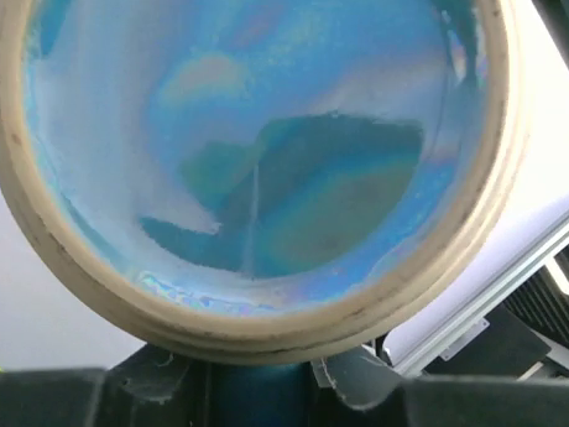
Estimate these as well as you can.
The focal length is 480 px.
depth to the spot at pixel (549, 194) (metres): 0.85
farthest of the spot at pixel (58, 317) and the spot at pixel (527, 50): spot at pixel (58, 317)
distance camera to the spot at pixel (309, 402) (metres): 0.09
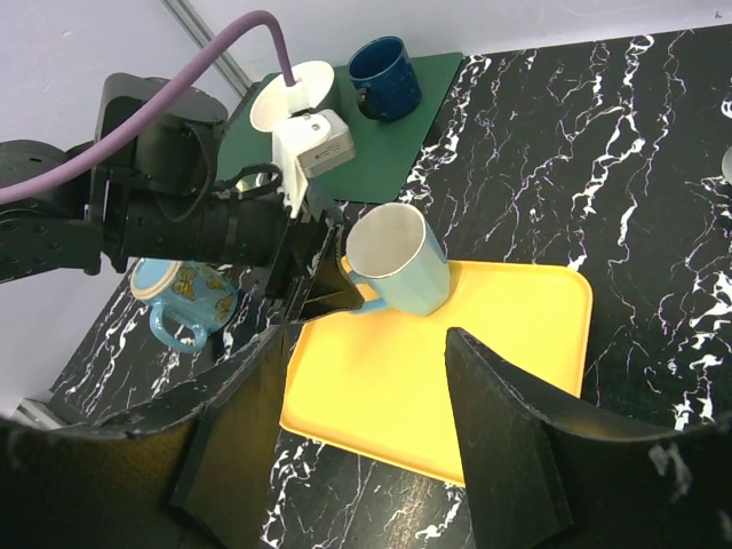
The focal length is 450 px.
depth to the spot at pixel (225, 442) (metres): 0.08
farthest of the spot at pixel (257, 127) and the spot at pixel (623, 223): spot at pixel (257, 127)
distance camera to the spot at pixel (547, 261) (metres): 0.46
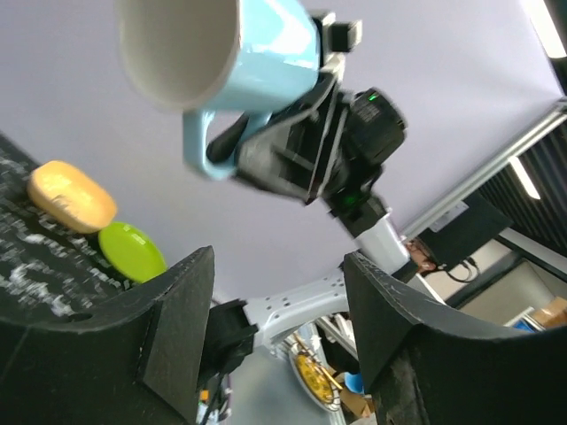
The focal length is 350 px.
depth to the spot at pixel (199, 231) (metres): 0.81
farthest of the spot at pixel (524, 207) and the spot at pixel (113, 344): spot at pixel (524, 207)
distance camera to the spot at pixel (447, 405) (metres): 0.06
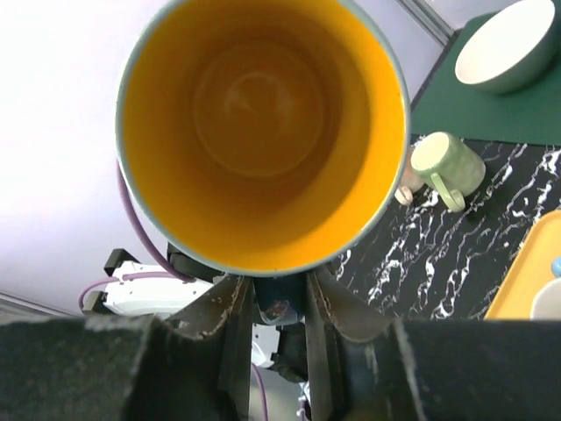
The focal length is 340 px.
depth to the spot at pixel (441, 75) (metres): 0.77
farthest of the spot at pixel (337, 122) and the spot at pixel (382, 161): spot at pixel (337, 122)
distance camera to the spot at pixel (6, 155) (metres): 0.64
